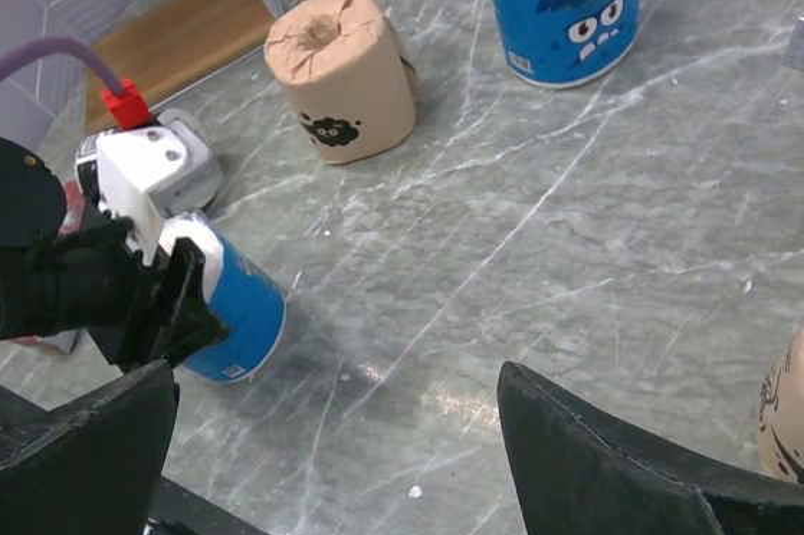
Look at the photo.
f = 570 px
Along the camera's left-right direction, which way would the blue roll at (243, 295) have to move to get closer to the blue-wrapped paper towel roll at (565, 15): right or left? Right.
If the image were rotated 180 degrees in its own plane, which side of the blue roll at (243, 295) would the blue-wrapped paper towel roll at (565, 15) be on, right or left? Left.
